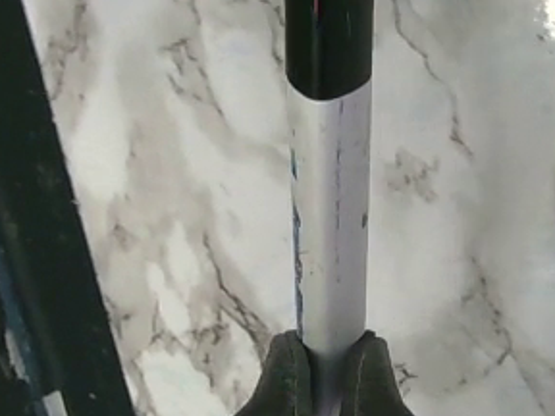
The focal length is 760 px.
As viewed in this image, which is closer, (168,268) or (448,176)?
(448,176)

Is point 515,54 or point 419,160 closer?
point 515,54

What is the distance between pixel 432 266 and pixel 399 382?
3.8 cm

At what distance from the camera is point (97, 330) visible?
0.300 meters

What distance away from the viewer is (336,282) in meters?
0.123

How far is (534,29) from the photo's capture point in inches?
6.82

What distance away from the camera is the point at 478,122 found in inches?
7.34

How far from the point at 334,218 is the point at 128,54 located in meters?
0.161

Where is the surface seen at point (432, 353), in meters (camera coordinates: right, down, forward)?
(0.044, 0.041, 0.208)

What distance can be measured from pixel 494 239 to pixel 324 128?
9.6 centimetres

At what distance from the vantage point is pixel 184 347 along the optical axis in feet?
0.892

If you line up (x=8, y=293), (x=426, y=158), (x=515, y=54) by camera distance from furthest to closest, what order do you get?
(x=8, y=293)
(x=426, y=158)
(x=515, y=54)

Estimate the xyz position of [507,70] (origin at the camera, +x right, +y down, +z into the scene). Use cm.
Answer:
(5.5, -3.3, 17.9)

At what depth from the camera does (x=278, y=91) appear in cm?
22.3

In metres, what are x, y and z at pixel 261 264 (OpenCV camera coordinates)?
(-0.005, 0.018, 0.241)

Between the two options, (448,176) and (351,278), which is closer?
(351,278)

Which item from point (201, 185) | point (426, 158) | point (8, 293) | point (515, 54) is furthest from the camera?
point (8, 293)

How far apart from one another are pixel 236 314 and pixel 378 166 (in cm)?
7.7

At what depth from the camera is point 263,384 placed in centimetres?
11.6

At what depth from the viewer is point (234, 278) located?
250mm

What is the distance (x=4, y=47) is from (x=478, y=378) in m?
0.211

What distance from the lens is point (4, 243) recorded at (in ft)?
1.063

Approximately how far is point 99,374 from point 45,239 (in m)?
0.057
